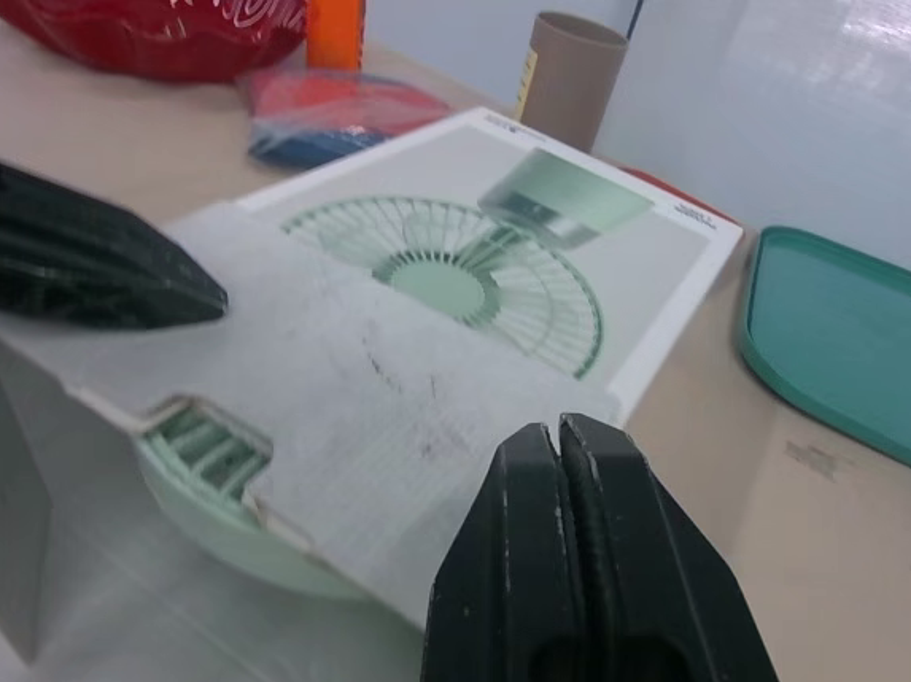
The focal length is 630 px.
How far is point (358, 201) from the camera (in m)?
0.220
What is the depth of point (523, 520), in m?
0.068
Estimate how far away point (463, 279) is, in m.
0.201
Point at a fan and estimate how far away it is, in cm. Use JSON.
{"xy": [479, 269], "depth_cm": 20.6}
